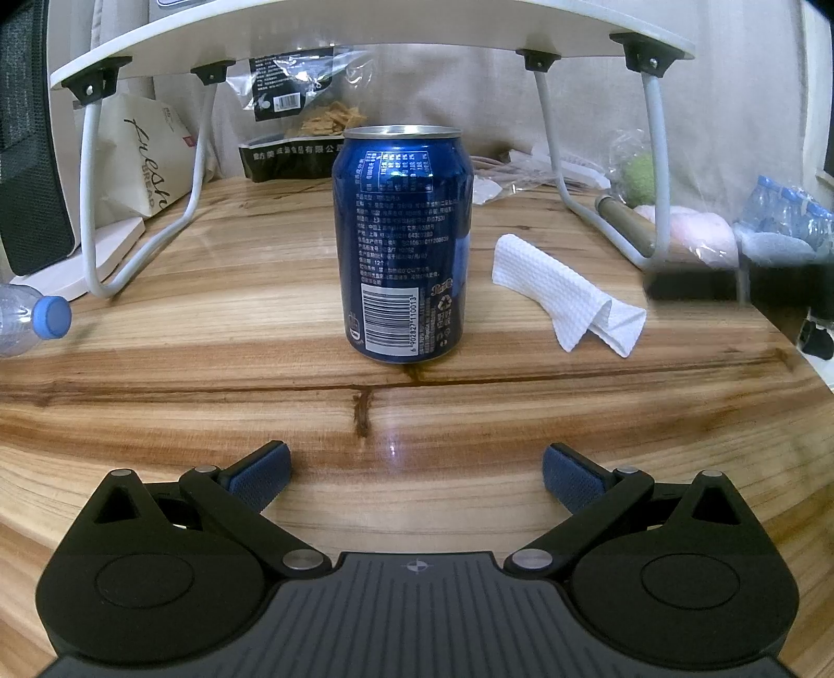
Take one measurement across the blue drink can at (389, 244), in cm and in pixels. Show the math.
Real size: about 5.7 cm
Opposite edges: (337, 244), (468, 244)
Apparent size = 468 - 337 = 131 px
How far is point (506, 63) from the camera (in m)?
0.473
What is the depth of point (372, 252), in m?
0.156
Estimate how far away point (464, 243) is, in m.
0.168
